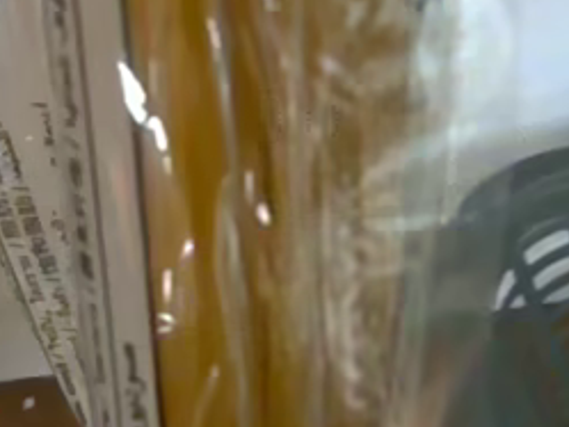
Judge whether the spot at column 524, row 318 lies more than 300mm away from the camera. Yes.
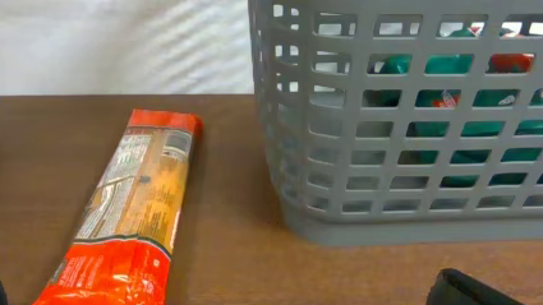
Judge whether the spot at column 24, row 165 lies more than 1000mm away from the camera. No.
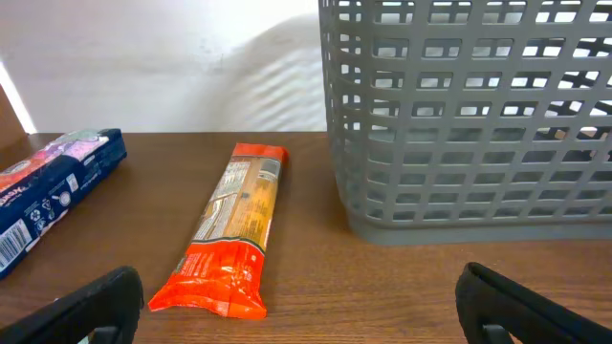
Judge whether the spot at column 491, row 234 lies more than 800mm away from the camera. No.
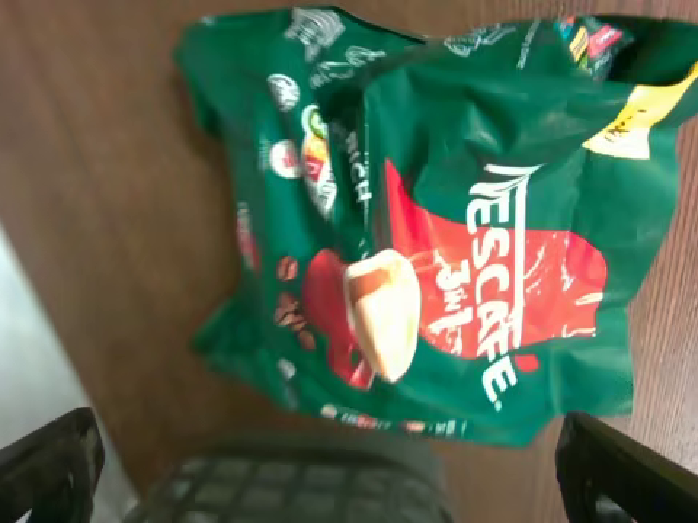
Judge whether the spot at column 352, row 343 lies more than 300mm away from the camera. No.
